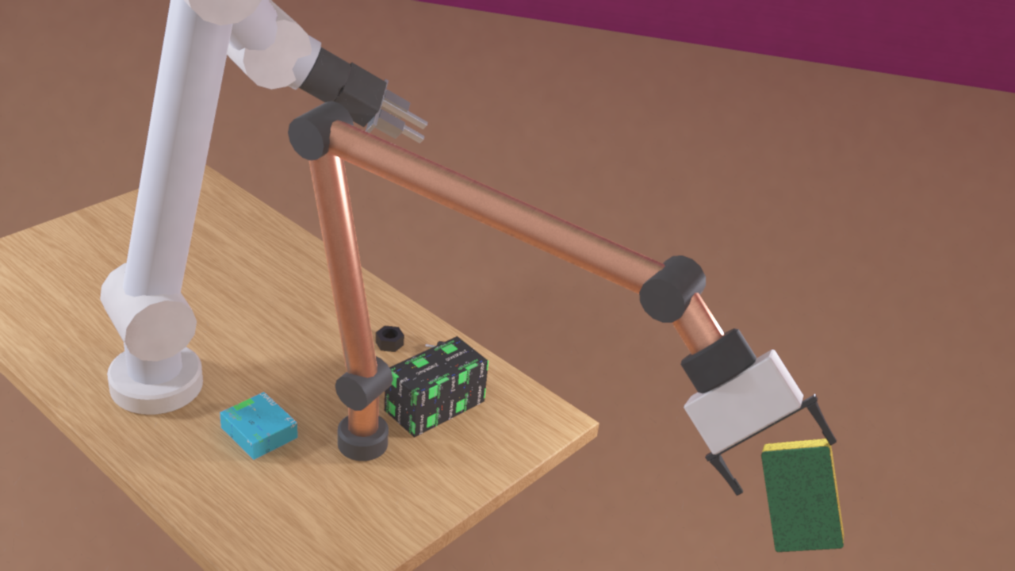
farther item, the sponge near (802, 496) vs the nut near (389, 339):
The nut.
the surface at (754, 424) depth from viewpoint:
3.8 ft.
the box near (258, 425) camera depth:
5.0 ft.
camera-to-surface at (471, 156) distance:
11.7 ft.
